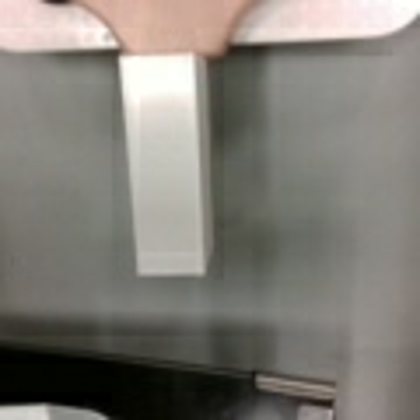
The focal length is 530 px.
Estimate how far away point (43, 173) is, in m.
0.227
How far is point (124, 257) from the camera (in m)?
0.231
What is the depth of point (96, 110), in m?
0.218
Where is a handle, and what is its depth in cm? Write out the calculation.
Location: (166, 166)
Endpoints: (161, 58), (173, 275)
Apparent span = √((173 - 161)² + (275 - 58)²) = 217 px
Actual span ≈ 5.8 cm
Distance = focal length · actual span / apparent span = 530 · 5.8 / 217 = 14.2 cm
